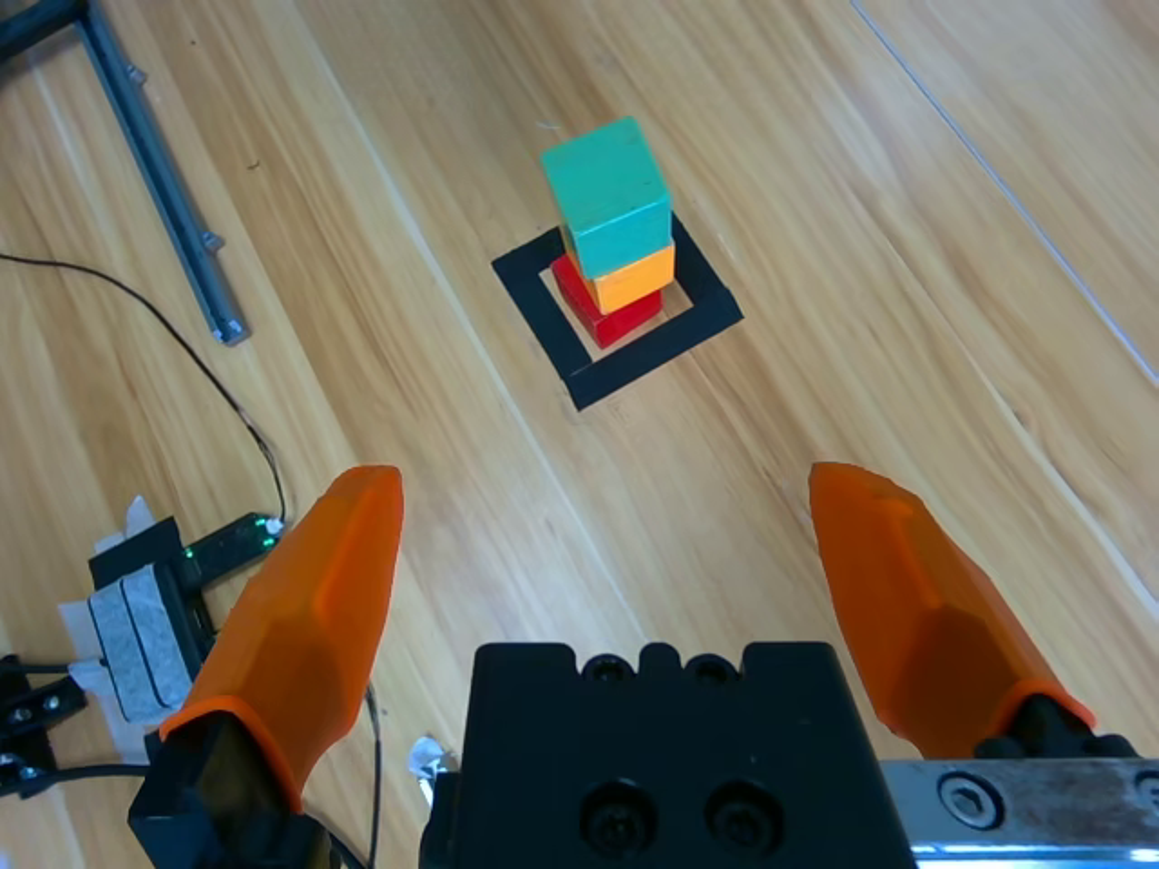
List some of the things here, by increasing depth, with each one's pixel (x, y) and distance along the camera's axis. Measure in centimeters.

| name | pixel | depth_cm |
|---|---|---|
| teal cube | [611, 192] | 27.0 |
| orange cube | [613, 292] | 31.8 |
| black electronic device | [154, 627] | 36.7 |
| red cube | [605, 330] | 36.7 |
| black square frame | [714, 308] | 38.3 |
| dark metal bracket | [196, 245] | 41.1 |

